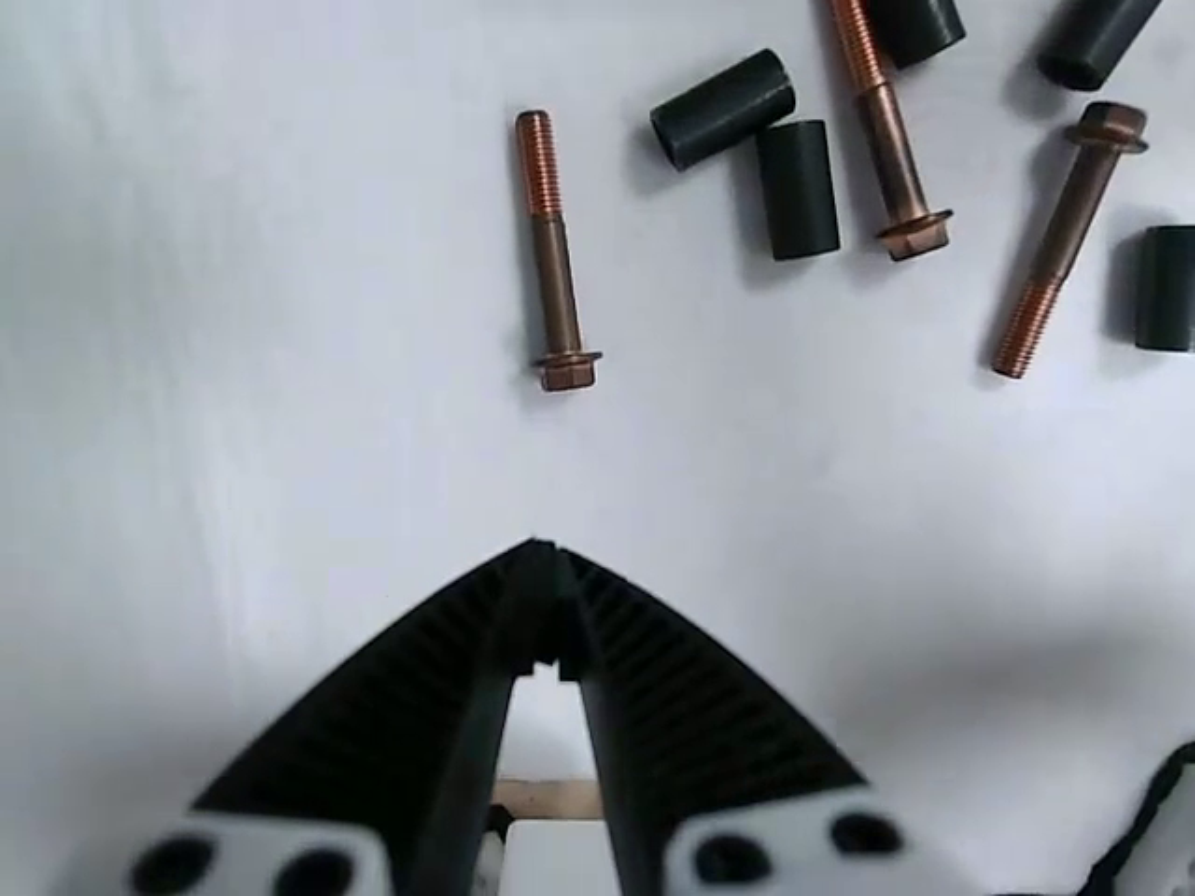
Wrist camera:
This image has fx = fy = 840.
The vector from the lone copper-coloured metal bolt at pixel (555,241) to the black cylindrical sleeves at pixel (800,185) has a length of 6.6 centimeters.
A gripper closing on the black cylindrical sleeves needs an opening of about 1.7 centimeters.
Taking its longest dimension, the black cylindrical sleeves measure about 3.4 centimeters.
